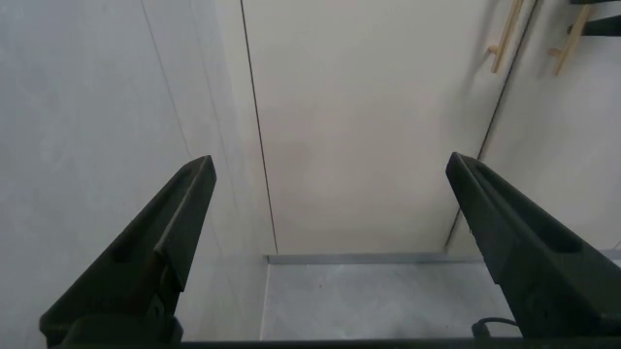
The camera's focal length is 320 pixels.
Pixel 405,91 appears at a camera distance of 47.5 cm.
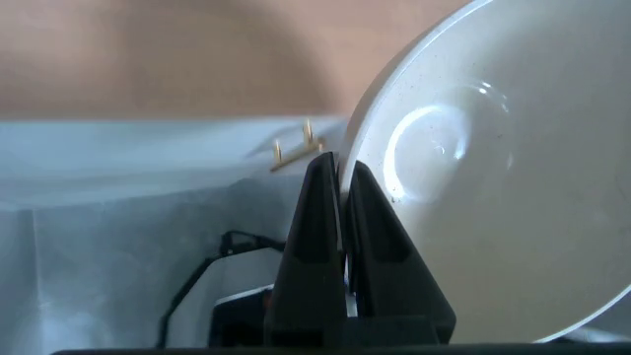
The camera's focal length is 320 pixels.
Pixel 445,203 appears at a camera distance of 16.7 cm.
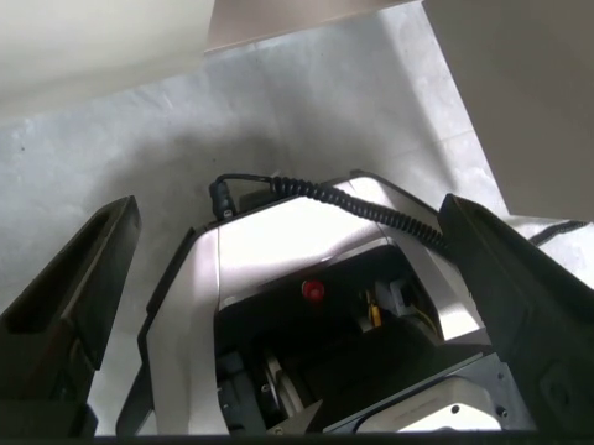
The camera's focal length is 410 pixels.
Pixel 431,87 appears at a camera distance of 78.5 cm.
